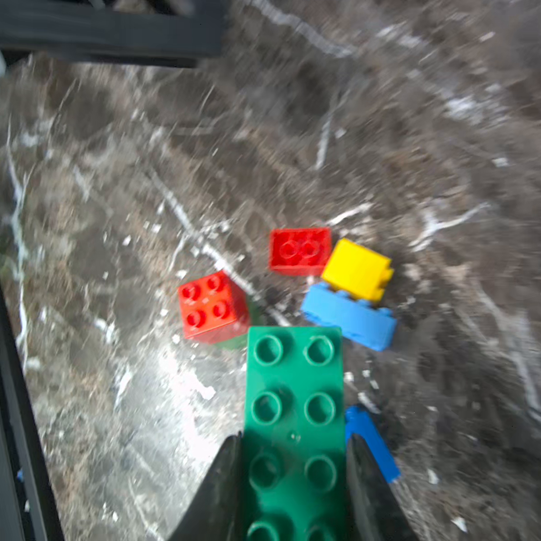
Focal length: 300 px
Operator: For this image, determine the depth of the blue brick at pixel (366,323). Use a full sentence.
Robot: The camera is separated from the blue brick at pixel (366,323) by 209 millimetres.
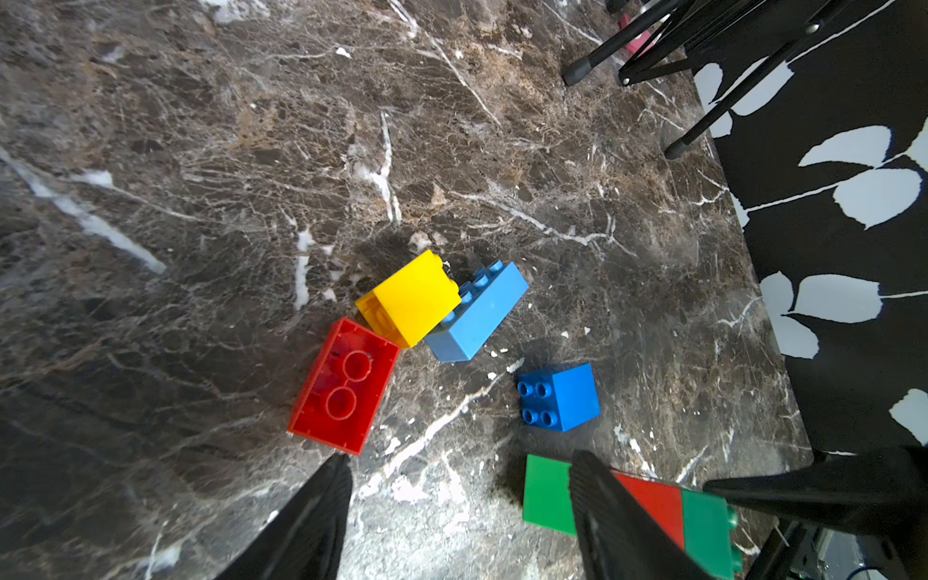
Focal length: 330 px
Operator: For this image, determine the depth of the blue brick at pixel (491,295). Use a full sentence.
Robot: The camera is separated from the blue brick at pixel (491,295) by 187 millimetres.
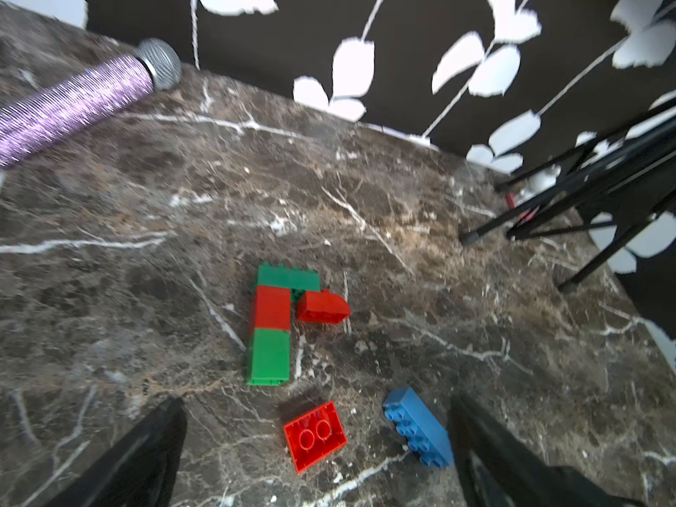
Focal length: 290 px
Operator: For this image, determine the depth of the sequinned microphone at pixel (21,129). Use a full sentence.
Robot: The camera is separated from the sequinned microphone at pixel (21,129) by 260 millimetres.
